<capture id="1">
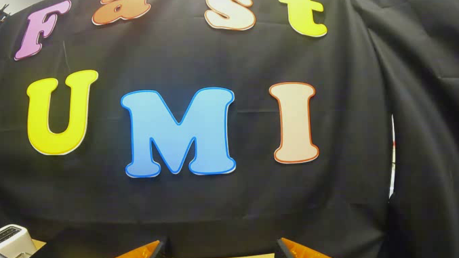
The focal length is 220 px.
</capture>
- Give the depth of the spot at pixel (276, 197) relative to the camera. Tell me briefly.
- It's 64.8 centimetres away.
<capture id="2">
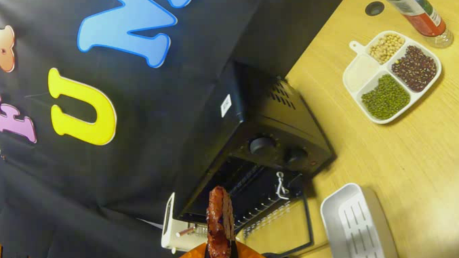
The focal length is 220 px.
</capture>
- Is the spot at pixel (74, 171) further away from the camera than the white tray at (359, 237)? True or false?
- true
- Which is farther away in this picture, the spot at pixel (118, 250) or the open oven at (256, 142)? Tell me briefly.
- My answer is the spot at pixel (118, 250).
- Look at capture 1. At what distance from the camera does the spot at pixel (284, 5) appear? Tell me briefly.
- Estimated at 70.7 centimetres.
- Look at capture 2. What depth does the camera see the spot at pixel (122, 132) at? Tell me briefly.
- Around 67.6 centimetres.
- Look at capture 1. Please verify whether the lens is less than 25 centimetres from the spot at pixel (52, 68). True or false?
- false
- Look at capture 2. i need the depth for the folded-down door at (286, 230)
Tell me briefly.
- About 36.4 centimetres.
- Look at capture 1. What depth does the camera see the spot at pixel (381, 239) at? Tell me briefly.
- 55.8 centimetres, roughly.
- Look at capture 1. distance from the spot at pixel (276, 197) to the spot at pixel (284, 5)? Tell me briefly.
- Around 81.7 centimetres, point to point.
